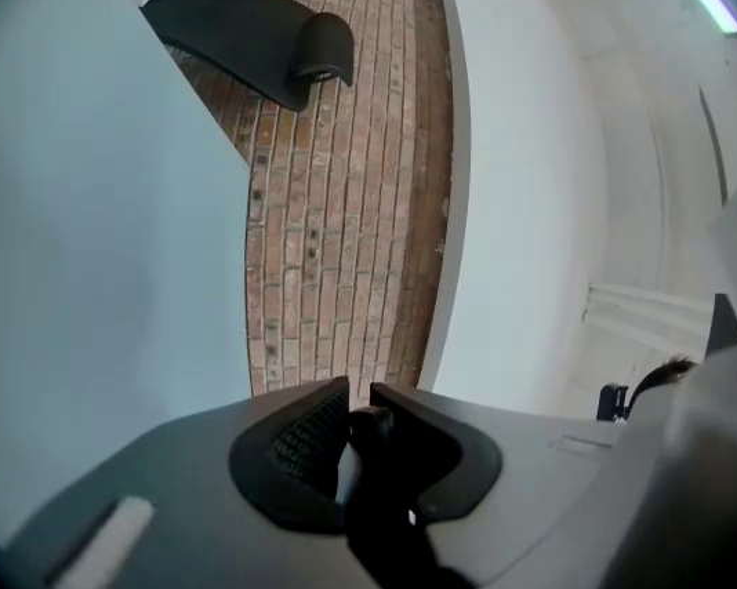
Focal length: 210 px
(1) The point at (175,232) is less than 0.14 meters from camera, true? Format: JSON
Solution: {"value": false}
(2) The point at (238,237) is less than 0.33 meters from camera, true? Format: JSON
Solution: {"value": false}
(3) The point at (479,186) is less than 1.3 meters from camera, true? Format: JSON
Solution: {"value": true}
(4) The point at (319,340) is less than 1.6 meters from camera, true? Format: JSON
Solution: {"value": true}
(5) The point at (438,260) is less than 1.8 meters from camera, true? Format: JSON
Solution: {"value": true}
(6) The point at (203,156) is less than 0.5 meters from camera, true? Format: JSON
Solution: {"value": true}
